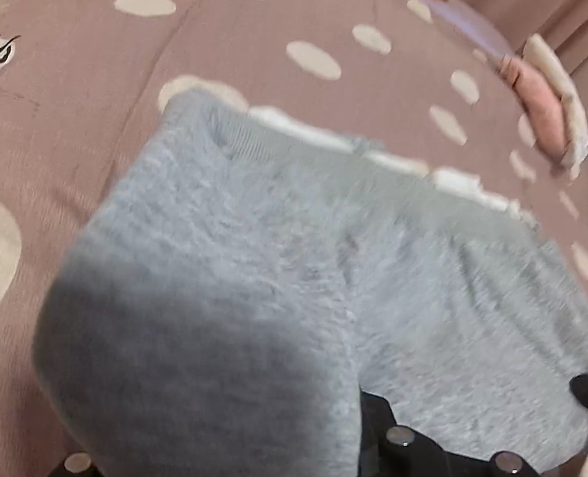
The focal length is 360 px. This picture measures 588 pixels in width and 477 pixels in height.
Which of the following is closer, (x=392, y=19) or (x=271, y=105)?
(x=271, y=105)

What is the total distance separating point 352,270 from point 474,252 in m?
0.12

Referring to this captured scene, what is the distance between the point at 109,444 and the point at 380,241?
0.17 meters

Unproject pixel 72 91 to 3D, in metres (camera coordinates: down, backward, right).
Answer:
(-0.101, -0.193, -0.144)

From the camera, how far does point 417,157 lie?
331mm

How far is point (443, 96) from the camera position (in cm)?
49.3

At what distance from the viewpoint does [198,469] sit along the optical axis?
2.23 inches

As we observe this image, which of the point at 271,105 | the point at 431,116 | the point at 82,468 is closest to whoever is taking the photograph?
the point at 82,468

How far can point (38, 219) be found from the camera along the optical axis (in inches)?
5.33

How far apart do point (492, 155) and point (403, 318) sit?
1.328ft

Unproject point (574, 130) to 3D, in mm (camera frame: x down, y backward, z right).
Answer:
(-237, -546, 558)

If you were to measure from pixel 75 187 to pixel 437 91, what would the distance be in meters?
0.51

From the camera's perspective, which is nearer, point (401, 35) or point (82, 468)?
point (82, 468)

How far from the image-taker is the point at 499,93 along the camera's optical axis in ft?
1.95

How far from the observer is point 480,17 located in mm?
1030

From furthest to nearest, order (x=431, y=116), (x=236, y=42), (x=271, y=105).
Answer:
(x=431, y=116) > (x=236, y=42) > (x=271, y=105)

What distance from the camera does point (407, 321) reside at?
17.9 centimetres

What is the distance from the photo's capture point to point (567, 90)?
53.8 centimetres

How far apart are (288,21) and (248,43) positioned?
12.1 cm

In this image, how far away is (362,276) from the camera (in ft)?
0.60

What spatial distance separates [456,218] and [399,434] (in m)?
0.21

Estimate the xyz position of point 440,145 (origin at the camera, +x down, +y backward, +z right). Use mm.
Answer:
(-109, -383, 166)

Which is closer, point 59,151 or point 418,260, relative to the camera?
point 59,151
